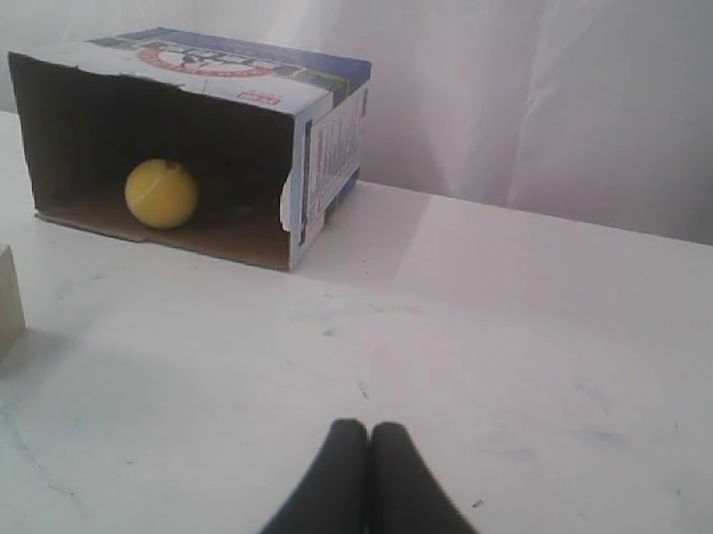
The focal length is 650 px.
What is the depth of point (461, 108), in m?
0.770
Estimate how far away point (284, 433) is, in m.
0.384
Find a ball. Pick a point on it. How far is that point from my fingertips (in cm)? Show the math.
Where the fingertips would meet: at (365, 465), depth ≈ 12.0 cm
Ball: at (162, 193), depth ≈ 55.2 cm
Ahead = object depth - fingertip depth = 55.2 - 12.0 = 43.2 cm
Right of the fingertips ≈ -17.3 cm
Down from the fingertips ≈ -11.5 cm
Distance = √(ahead² + right² + down²) = √(43.2² + (-17.3)² + (-11.5)²) = 47.9 cm
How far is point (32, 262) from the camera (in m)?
0.523
